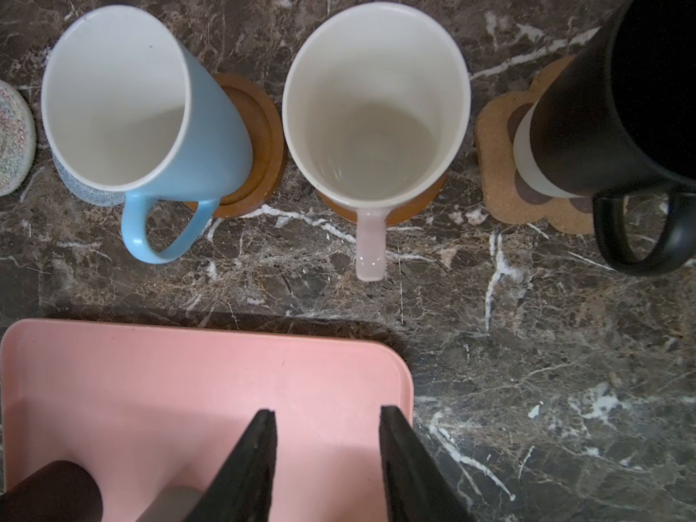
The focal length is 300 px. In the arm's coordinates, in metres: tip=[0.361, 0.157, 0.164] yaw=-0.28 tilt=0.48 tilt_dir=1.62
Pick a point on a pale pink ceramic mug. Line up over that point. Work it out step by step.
Pale pink ceramic mug: at (377, 85)
Where the gripper would land: (356, 317)
Error right in the picture ~ 0.016 m
Error up in the picture ~ 0.143 m
Picture right, in the arm's axes = (cos(yaw), sin(yaw)) = (cos(-0.28), sin(-0.28)) = (0.961, -0.276)
Picture up, in the arm's axes = (-sin(yaw), cos(yaw)) = (0.276, 0.961)
Move = error right * picture right + error up * picture up = 0.016 * (0.961, -0.276) + 0.143 * (0.276, 0.961) = (0.055, 0.133) m
New position = tip + move = (0.361, 0.157) + (0.055, 0.133) = (0.416, 0.290) m
Distance to move = sqrt(0.055**2 + 0.133**2) = 0.144 m
Lined up before moving (within 0.02 m)? 0.144 >= 0.02, so no
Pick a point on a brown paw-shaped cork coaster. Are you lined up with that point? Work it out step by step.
Brown paw-shaped cork coaster: at (515, 205)
Where the gripper would land: (356, 317)
Error right in the picture ~ 0.116 m
Error up in the picture ~ 0.083 m
Picture right, in the arm's axes = (cos(yaw), sin(yaw)) = (cos(-0.28), sin(-0.28)) = (0.961, -0.276)
Picture up, in the arm's axes = (-sin(yaw), cos(yaw)) = (0.276, 0.961)
Move = error right * picture right + error up * picture up = 0.116 * (0.961, -0.276) + 0.083 * (0.276, 0.961) = (0.134, 0.048) m
New position = tip + move = (0.361, 0.157) + (0.134, 0.048) = (0.495, 0.205) m
Distance to move = sqrt(0.134**2 + 0.048**2) = 0.142 m
Lined up (within 0.02 m)? 0.142 >= 0.02, so no
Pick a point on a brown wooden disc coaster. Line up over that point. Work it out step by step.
Brown wooden disc coaster: at (254, 104)
Where the gripper would land: (356, 317)
Error right in the picture ~ -0.082 m
Error up in the picture ~ 0.163 m
Picture right, in the arm's axes = (cos(yaw), sin(yaw)) = (cos(-0.28), sin(-0.28)) = (0.961, -0.276)
Picture up, in the arm's axes = (-sin(yaw), cos(yaw)) = (0.276, 0.961)
Move = error right * picture right + error up * picture up = -0.082 * (0.961, -0.276) + 0.163 * (0.276, 0.961) = (-0.034, 0.179) m
New position = tip + move = (0.361, 0.157) + (-0.034, 0.179) = (0.327, 0.336) m
Distance to move = sqrt((-0.034)**2 + 0.179**2) = 0.182 m
Lined up before moving (within 0.02 m)? 0.182 >= 0.02, so no
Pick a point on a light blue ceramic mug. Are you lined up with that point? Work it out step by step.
Light blue ceramic mug: at (118, 109)
Where the gripper would land: (356, 317)
Error right in the picture ~ -0.141 m
Error up in the picture ~ 0.133 m
Picture right, in the arm's axes = (cos(yaw), sin(yaw)) = (cos(-0.28), sin(-0.28)) = (0.961, -0.276)
Picture up, in the arm's axes = (-sin(yaw), cos(yaw)) = (0.276, 0.961)
Move = error right * picture right + error up * picture up = -0.141 * (0.961, -0.276) + 0.133 * (0.276, 0.961) = (-0.099, 0.167) m
New position = tip + move = (0.361, 0.157) + (-0.099, 0.167) = (0.262, 0.324) m
Distance to move = sqrt((-0.099)**2 + 0.167**2) = 0.194 m
Lined up (within 0.02 m)? 0.194 >= 0.02, so no
